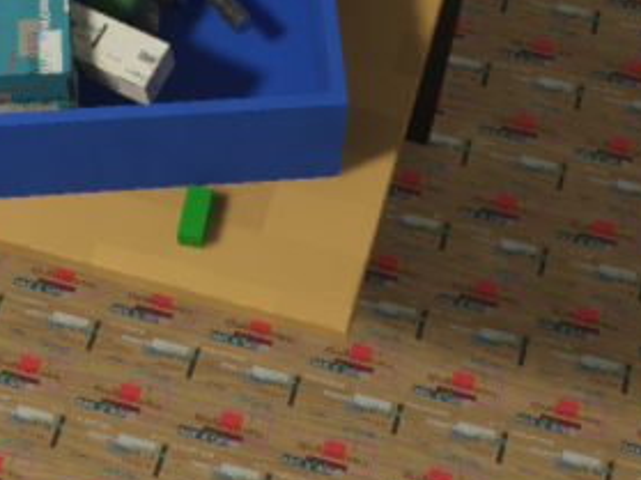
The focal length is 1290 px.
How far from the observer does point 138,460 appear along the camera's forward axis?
190.9cm

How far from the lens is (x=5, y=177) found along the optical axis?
110.6cm

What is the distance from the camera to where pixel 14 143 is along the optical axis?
1058mm

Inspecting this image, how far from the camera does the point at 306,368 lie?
1.989 m

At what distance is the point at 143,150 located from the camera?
1089 mm

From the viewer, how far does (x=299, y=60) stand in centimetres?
121.5

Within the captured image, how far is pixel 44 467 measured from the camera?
1896mm

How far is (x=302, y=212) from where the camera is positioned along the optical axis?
45.11 inches

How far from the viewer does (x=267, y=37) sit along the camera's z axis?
122.5 centimetres
